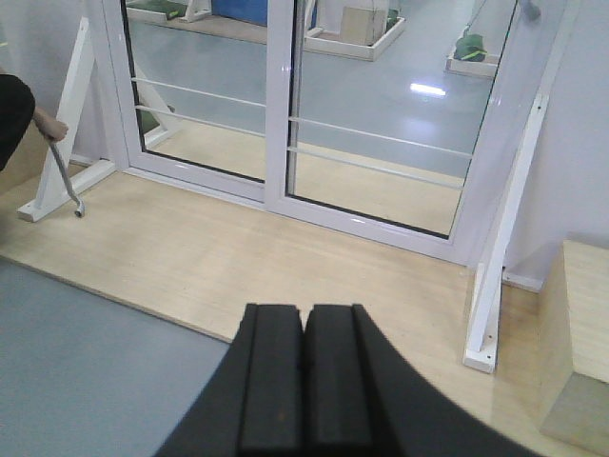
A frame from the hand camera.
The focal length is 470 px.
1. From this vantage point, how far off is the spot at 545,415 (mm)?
1036 millimetres
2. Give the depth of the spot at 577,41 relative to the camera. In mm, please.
1123 millimetres
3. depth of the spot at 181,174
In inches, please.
73 inches
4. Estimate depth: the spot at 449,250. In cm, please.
152 centimetres
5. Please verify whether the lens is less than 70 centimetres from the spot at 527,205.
no
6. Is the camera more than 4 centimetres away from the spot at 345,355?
yes
